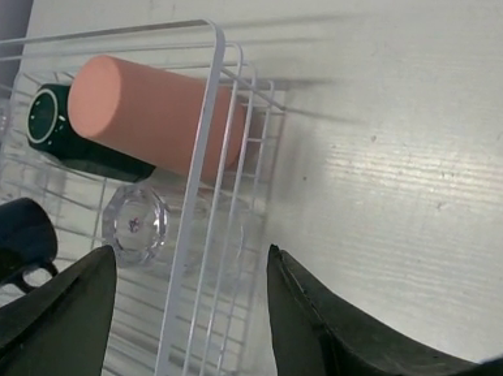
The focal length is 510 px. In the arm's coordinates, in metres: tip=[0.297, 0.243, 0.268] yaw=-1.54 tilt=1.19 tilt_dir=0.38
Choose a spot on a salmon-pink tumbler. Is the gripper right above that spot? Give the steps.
Salmon-pink tumbler: pixel (140, 109)
Spot straight below the gripper: (452, 278)
Gap right in the picture ≈ -0.159 m
Gap up in the picture ≈ 0.118 m
Picture right, in the arm's axes = (cos(yaw), sin(yaw)) = (cos(-1.54), sin(-1.54)) = (0.031, -1.000)
Picture up, in the arm's axes = (-sin(yaw), cos(yaw)) = (1.000, 0.031)
Move = gap right * picture right + gap up * picture up = -0.159 * (0.031, -1.000) + 0.118 * (1.000, 0.031) = (0.113, 0.163) m
Goal = tip + move = (0.297, 0.243) + (0.113, 0.163) = (0.410, 0.406) m
Length of the move = sqrt(0.113^2 + 0.163^2) = 0.198 m
Lined up (within 0.02 m)? 0.198 >= 0.02, so no
